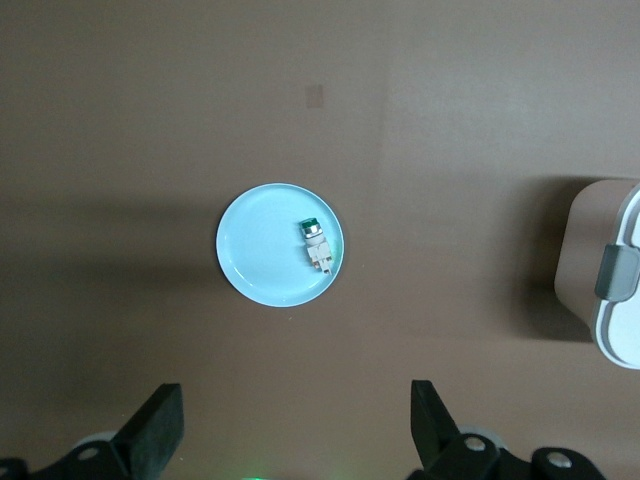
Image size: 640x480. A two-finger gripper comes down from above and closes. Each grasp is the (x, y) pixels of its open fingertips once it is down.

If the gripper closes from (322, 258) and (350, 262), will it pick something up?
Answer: No

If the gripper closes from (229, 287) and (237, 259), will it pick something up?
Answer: No

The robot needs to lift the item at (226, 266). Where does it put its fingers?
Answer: [[216, 215], [238, 225]]

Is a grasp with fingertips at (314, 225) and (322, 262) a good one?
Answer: No

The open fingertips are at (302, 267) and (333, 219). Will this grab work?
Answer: Yes

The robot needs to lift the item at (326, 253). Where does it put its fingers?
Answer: [[302, 250], [334, 238]]

